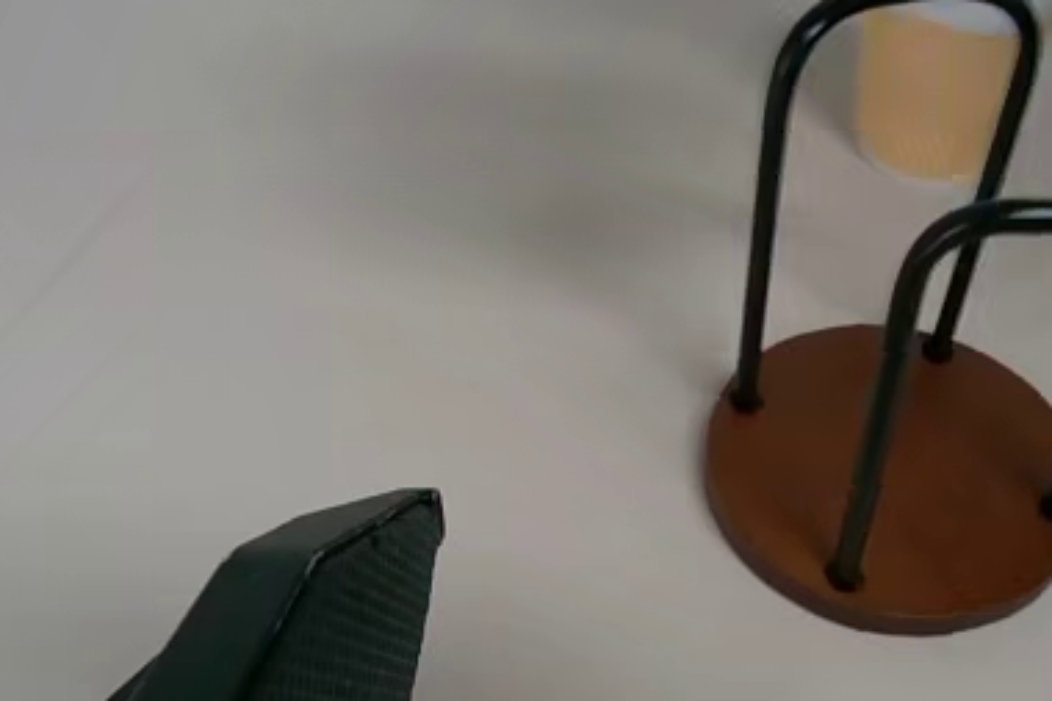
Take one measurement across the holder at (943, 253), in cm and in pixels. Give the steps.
Actual size ≈ 14.2 cm
Edges: (798, 602), (1037, 32)
Size in the image = sqrt((1037 - 798)^2 + (602 - 32)^2) = 618 px
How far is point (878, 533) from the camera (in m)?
0.278
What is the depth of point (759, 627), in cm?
26.9
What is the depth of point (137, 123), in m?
0.390
